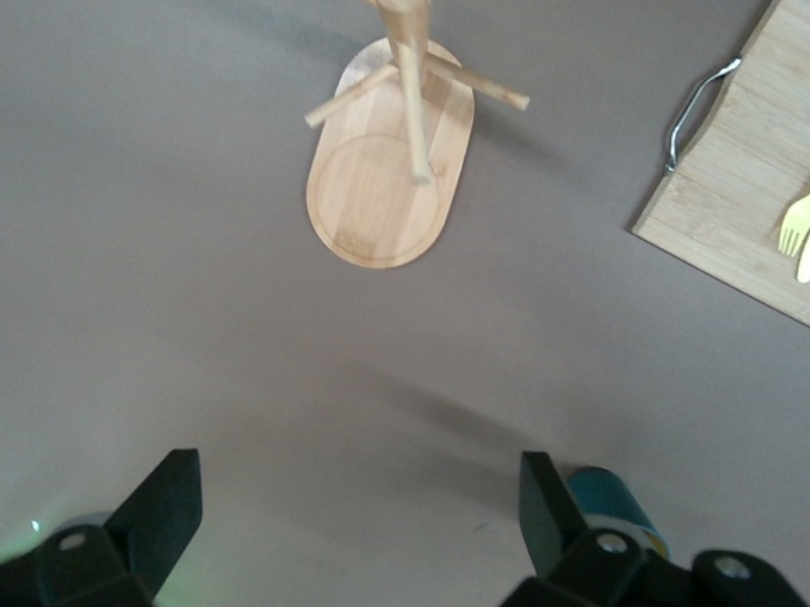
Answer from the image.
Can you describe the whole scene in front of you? A wooden stand with several pegs and a rounded base sits on a plain grey surface, with a wooden board with a metal handle at the upper right holding gold-coloured cutlery. Two black gripper fingers reach in from the bottom corners, and a teal cylindrical object is partly hidden behind the right one.
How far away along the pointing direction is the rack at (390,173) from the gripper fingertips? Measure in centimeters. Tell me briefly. Something like 36.9 cm.
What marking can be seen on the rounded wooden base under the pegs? A circular groove
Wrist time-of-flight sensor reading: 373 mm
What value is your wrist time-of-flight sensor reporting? 373 mm
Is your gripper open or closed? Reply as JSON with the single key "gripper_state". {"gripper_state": "open"}
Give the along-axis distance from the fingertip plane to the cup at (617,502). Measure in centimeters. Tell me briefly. Still 34.2 cm.
